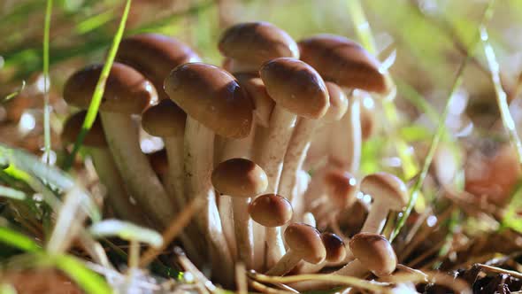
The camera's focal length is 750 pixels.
Which of these is closer to the viewer: the small mushroom at (200, 130) or the dead stem at (172, 231)?
a. the small mushroom b. the dead stem
b
What does the brown mushroom cap at (116, 89) measure lengthwise?
a. 63 millimeters b. 35 millimeters
b
What's the actual width across the white mushroom stem at (205, 192), in mm?
10 millimeters
Longest visible extent of the small mushroom at (200, 130)?
a. 236 millimeters b. 133 millimeters c. 420 millimeters d. 75 millimeters
d
